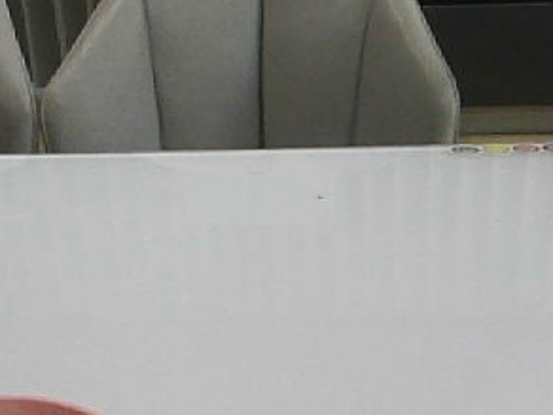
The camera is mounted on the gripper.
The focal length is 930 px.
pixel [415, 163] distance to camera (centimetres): 82.4
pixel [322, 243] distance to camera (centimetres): 67.2
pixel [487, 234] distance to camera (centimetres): 67.8
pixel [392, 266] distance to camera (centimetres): 63.0
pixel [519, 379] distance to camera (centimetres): 49.3
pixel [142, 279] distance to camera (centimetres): 62.4
